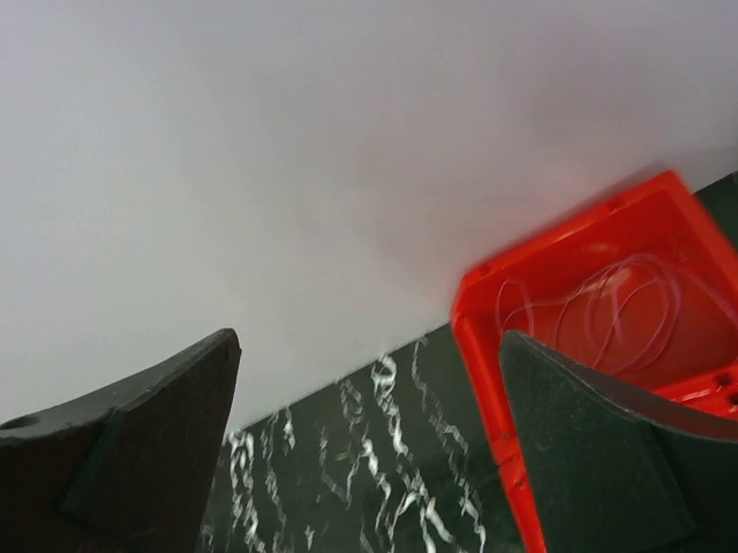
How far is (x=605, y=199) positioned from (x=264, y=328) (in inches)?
9.79

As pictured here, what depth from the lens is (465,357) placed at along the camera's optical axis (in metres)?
0.350

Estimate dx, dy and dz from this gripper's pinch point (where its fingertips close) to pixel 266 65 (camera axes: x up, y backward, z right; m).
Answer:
(0.096, -0.009, -0.036)

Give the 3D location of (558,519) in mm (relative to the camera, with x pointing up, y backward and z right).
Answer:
(-55, -104, 43)

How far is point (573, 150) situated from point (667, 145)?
0.067 metres

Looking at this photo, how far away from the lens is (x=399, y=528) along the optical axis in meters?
0.378

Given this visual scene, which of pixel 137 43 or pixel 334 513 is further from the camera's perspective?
pixel 334 513

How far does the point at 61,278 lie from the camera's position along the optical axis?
8.79 inches

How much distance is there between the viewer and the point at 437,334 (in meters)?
0.409

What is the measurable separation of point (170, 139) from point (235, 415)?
0.370 metres

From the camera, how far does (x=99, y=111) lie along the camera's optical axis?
156 millimetres

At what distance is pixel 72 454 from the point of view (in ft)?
0.220

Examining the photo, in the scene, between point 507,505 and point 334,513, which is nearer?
point 507,505

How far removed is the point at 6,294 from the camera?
222mm

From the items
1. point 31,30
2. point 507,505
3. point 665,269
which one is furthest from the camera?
point 507,505

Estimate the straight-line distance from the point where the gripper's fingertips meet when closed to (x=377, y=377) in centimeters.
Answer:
29.3

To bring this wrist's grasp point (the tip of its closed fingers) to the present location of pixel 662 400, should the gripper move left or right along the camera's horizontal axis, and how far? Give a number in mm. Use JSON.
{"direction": "right", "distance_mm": 59}

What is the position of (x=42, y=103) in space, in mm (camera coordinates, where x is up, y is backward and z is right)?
(60, -149, -110)

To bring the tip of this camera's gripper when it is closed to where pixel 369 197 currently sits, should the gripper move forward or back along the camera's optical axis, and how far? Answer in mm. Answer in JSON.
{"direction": "forward", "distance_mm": 84}

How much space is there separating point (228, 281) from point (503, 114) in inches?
6.83

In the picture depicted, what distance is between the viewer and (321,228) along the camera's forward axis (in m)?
0.244

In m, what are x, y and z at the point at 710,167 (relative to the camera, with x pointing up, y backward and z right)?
(0.075, -0.295, 0.223)

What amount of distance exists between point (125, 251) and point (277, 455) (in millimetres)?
332

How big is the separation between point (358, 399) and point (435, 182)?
267mm

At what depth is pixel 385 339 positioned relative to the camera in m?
0.402

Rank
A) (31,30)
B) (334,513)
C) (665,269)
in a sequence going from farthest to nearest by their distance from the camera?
(334,513)
(665,269)
(31,30)
